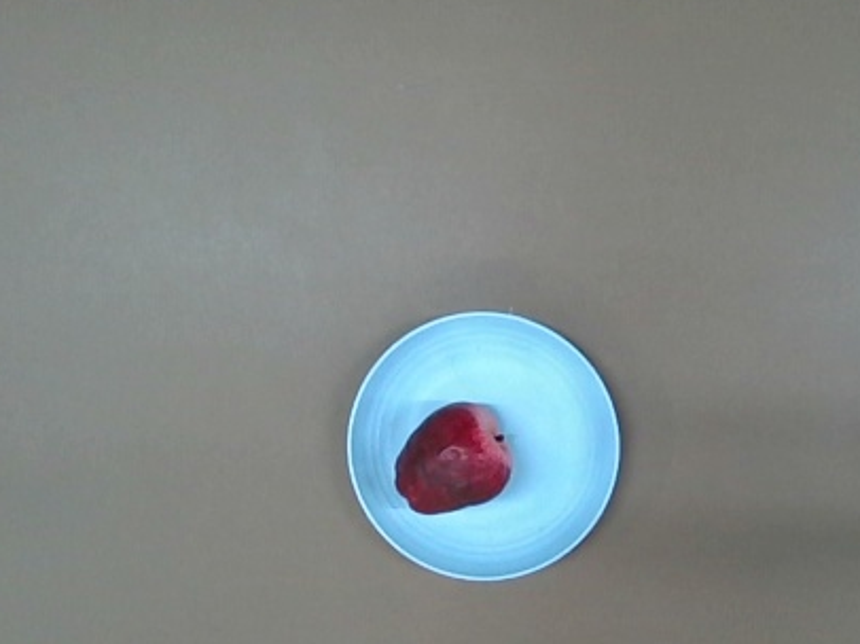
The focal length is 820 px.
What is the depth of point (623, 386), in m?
0.621
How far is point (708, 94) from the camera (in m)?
0.595
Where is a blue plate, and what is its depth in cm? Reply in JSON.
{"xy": [560, 475], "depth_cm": 61.7}
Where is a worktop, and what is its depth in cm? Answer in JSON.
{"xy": [111, 179], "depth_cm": 59.9}
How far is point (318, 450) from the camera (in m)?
0.625
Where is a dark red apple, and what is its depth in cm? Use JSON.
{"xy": [458, 458], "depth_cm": 55.8}
